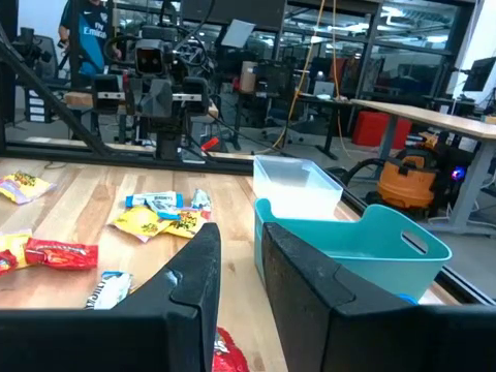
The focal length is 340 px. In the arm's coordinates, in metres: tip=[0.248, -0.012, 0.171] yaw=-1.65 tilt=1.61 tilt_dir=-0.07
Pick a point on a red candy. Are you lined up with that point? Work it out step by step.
Red candy: at (69, 256)
Spot straight below the gripper: below the image
Gap right in the image ~ -0.157 m
Gap up in the image ~ 0.235 m
Image right, in the arm's axes = (cos(yaw), sin(yaw)) = (cos(-1.65), sin(-1.65)) = (-0.079, -0.997)
Image up, in the arm's axes = (-sin(yaw), cos(yaw)) = (0.997, -0.079)
Move = gap right * image right + gap up * image up = -0.157 * (-0.079, -0.997) + 0.235 * (0.997, -0.079) = (0.247, 0.138) m
New position = tip + move = (0.248, -0.012) + (0.247, 0.138) = (0.495, 0.126) m
Length of the move = sqrt(0.247**2 + 0.138**2) = 0.283 m
Lined up (within 0.02 m)? 0.283 >= 0.02, so no
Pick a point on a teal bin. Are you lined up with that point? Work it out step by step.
Teal bin: at (381, 246)
Spot straight below the gripper: below the image
Gap right in the image ~ 0.236 m
Gap up in the image ~ 0.314 m
Image right, in the arm's axes = (cos(yaw), sin(yaw)) = (cos(-1.65), sin(-1.65)) = (-0.079, -0.997)
Image up, in the arm's axes = (-sin(yaw), cos(yaw)) = (0.997, -0.079)
Move = gap right * image right + gap up * image up = 0.236 * (-0.079, -0.997) + 0.314 * (0.997, -0.079) = (0.294, -0.260) m
New position = tip + move = (0.248, -0.012) + (0.294, -0.260) = (0.542, -0.272) m
Length of the move = sqrt(0.294**2 + (-0.260)**2) = 0.392 m
Lined up (within 0.02 m)? 0.392 >= 0.02, so no
